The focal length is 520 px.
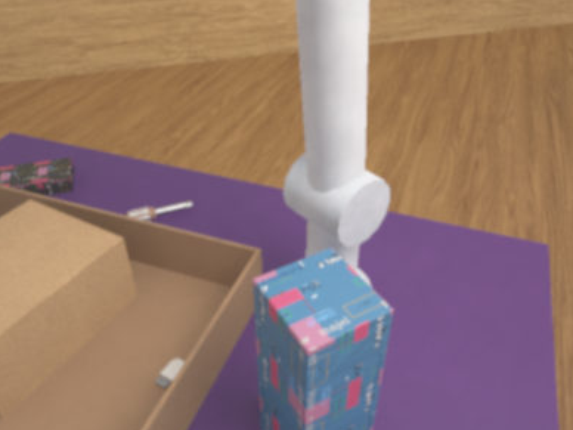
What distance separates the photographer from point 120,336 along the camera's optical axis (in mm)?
590

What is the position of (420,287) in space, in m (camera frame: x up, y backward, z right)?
(-0.092, -0.654, 0.170)

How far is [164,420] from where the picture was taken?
0.45 m

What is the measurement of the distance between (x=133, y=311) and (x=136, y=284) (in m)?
0.04

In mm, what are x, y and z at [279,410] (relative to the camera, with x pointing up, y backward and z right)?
(-158, -419, -5)

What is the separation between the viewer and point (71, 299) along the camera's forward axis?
54.1 cm

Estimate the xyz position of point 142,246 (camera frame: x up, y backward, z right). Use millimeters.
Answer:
(-40, -667, -185)

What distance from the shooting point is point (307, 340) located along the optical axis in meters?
0.33

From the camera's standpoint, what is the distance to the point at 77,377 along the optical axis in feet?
1.79

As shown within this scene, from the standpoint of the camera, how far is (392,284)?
0.66 meters

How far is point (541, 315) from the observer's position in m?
0.62

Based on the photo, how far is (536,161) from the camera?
228.8cm

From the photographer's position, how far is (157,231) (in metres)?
0.64
